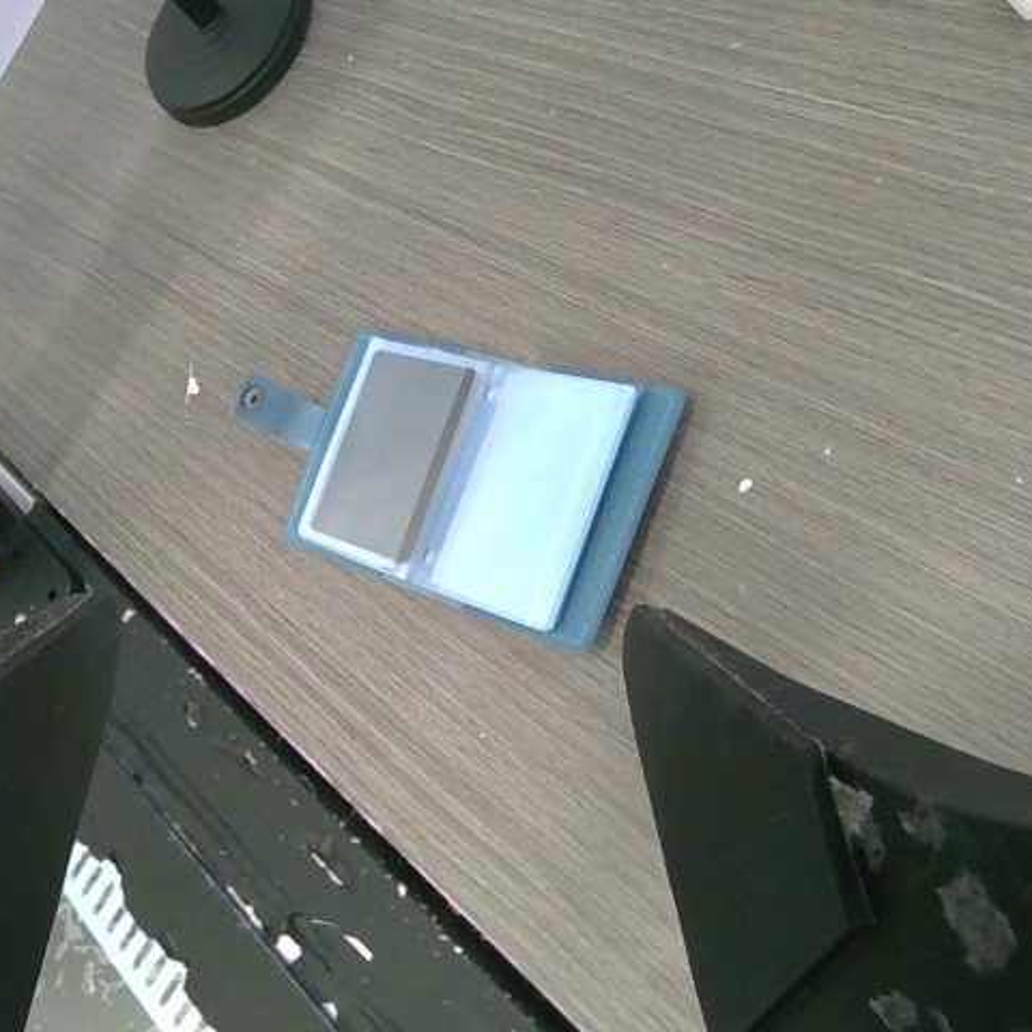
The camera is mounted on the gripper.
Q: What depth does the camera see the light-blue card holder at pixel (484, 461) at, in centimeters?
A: 37.2
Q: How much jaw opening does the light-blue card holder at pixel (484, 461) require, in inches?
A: 3.9
